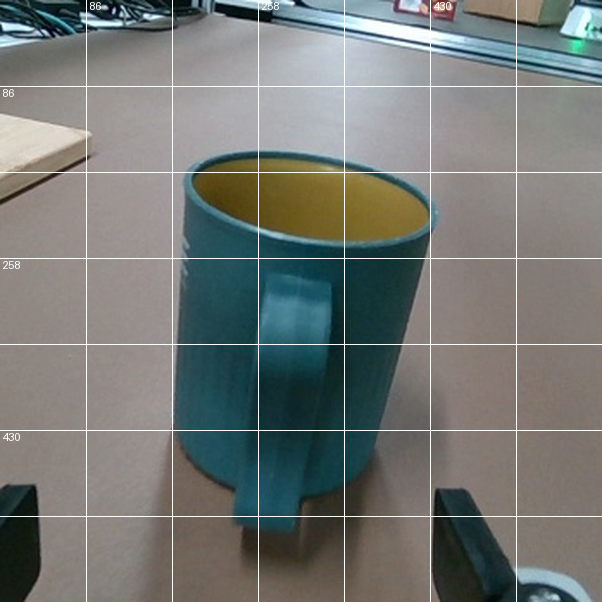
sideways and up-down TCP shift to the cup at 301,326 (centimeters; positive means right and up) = [+1.5, +4.2]
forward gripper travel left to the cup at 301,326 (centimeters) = 0.9
